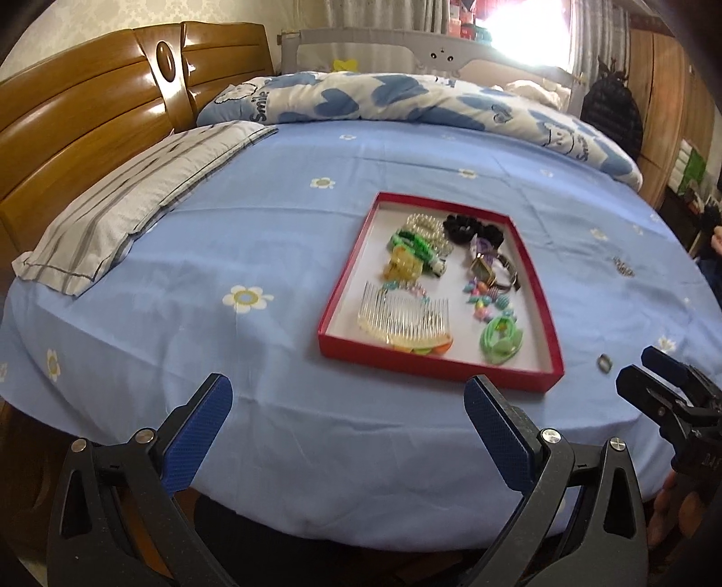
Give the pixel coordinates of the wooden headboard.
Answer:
(90, 121)

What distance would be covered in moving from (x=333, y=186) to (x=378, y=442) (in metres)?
0.424

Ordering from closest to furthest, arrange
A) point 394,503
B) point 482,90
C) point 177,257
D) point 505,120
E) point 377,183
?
point 394,503, point 177,257, point 377,183, point 505,120, point 482,90

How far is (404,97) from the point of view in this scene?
0.777 meters

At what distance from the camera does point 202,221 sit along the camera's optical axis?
404 mm

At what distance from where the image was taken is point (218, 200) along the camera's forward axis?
0.452 m

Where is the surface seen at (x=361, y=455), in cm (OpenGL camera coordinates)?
(1.0, -11.0, -17.2)

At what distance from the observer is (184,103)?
76.3 cm

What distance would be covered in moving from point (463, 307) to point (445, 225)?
0.481ft

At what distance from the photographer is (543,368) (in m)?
0.207

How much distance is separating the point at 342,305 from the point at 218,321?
0.122 meters

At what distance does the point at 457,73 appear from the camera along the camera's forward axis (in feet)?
3.757

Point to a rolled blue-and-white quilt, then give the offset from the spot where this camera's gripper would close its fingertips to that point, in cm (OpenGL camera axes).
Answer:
(406,99), offset (20.6, 72.5, -64.6)

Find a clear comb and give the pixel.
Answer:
(404,318)

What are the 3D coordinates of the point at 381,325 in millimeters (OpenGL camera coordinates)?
(29, -24, -238)

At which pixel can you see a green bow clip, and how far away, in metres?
(501, 338), 0.228 metres

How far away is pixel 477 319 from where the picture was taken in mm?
259

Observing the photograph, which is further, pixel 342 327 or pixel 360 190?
pixel 360 190

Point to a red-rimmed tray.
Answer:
[343,288]

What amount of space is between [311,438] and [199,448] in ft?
0.399

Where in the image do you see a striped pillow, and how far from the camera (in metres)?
[136,207], 0.381 metres

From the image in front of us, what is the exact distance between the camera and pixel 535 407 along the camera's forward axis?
0.185 meters

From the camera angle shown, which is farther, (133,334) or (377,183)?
(377,183)
